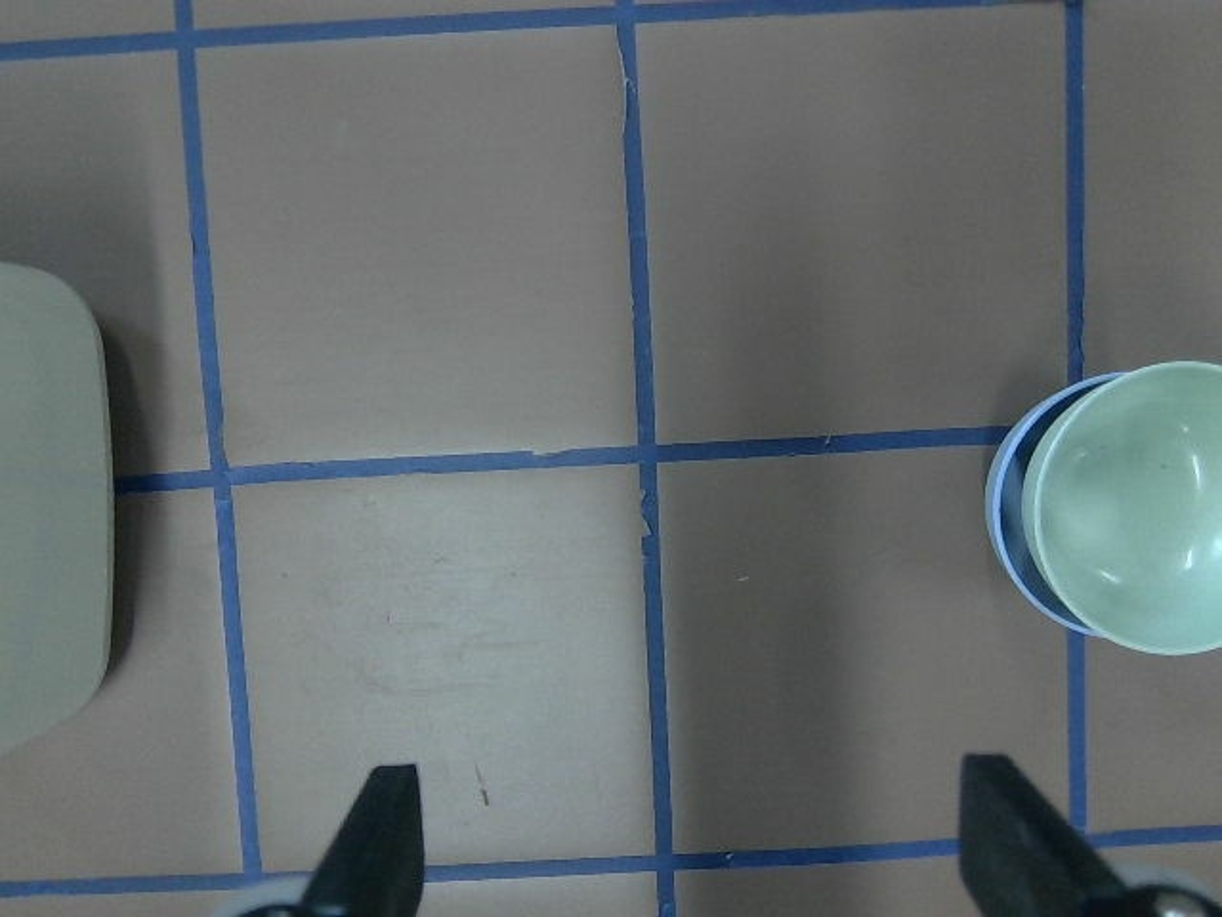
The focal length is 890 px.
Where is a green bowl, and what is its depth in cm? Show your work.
Pixel: (1121, 488)
Edge pixels: (1122, 377), (1122, 644)
Span in the image = 644 - 377 = 267 px
Actual span ≈ 13.3 cm
Depth = focal length * actual span / span in the image = 890 * 13.3 / 267 = 44.3 cm
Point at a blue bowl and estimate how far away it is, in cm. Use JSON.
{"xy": [1003, 491], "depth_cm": 45.8}
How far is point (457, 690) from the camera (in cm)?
51.2
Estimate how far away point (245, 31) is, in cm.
48.4
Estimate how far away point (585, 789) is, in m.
0.515
